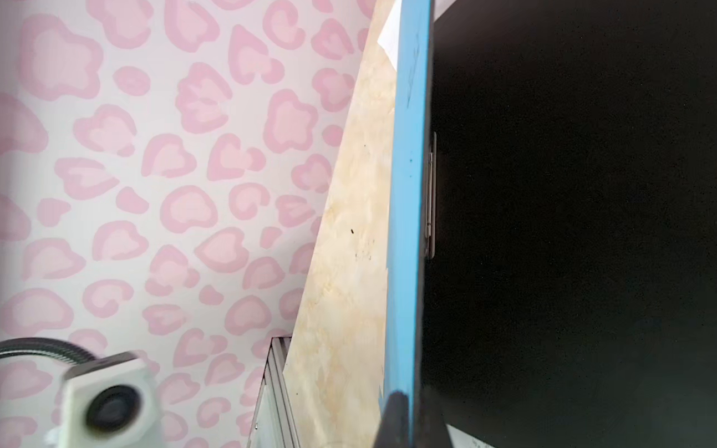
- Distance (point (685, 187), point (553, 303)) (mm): 79
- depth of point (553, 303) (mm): 185
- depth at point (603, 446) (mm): 157
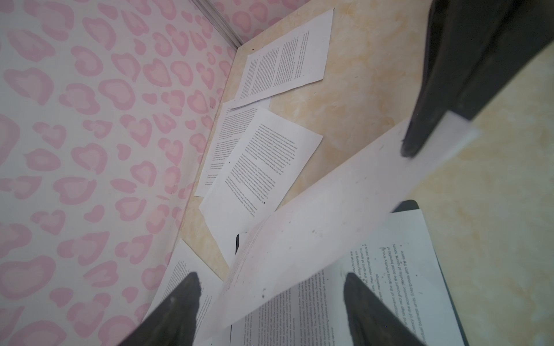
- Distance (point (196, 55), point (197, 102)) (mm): 146
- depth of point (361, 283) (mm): 82
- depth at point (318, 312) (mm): 257
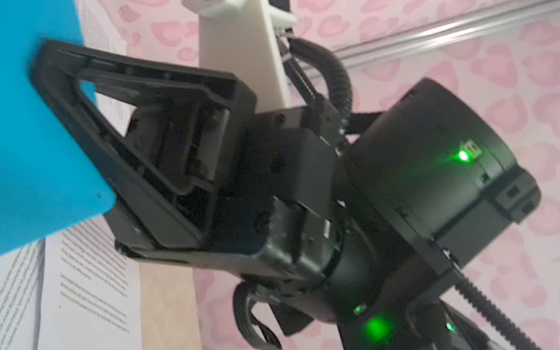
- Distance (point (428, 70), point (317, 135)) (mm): 800
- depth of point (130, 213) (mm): 174
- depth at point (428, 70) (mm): 932
